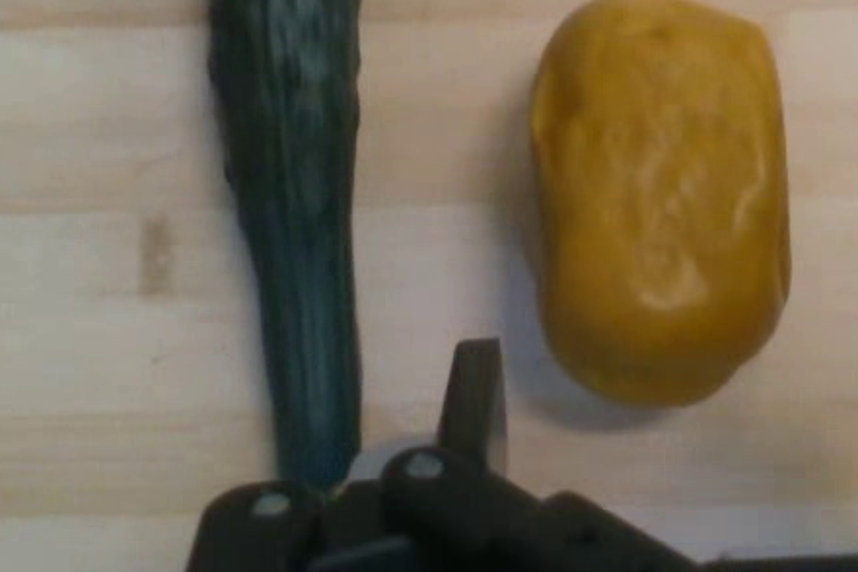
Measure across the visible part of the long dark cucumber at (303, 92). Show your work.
True size ≈ 3.2 cm
Edges: (215, 94), (357, 91)
Size in pixels = sqrt((357 - 215)^2 + (94 - 91)^2) = 142 px
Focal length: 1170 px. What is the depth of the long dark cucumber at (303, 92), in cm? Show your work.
Depth = focal length * true size / size in pixels = 1170 * 3.2 / 142 = 26.4 cm
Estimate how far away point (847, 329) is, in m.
0.281
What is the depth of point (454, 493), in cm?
12.3
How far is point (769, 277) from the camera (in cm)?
23.9
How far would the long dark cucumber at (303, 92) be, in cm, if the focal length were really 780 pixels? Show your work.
Depth = focal length * true size / size in pixels = 780 * 3.2 / 142 = 17.6 cm
